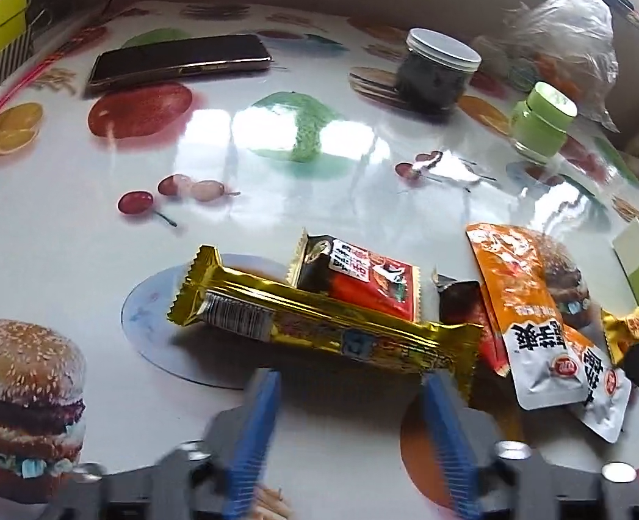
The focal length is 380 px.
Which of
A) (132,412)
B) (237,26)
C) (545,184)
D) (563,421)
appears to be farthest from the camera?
(237,26)

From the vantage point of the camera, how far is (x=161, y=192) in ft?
0.647

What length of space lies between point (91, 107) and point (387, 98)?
24.9cm

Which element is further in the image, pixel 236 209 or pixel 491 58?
pixel 491 58

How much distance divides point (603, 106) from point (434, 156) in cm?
34.7

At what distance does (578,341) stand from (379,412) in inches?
5.17

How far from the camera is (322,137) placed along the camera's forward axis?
0.825 ft

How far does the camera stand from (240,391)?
143 millimetres

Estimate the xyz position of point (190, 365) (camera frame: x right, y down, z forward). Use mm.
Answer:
(-54, 43, 145)

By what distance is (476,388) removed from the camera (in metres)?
0.159

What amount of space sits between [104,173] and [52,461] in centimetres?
16.2

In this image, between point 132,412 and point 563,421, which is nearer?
point 132,412

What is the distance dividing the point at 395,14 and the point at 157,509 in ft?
1.979

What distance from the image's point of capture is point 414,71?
0.297 meters

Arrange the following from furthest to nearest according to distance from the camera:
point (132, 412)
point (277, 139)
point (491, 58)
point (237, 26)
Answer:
1. point (491, 58)
2. point (237, 26)
3. point (277, 139)
4. point (132, 412)

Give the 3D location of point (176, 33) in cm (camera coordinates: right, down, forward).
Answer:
(-16.1, -25.0, 33.8)

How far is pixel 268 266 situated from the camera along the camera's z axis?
7.12 inches

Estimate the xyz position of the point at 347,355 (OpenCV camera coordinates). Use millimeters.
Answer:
(11, 37, 143)

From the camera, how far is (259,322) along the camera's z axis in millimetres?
143

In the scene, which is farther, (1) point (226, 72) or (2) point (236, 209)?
(1) point (226, 72)

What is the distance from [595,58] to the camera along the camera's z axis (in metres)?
0.343

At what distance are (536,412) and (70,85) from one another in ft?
1.372

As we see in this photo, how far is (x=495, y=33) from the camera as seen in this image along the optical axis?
405mm
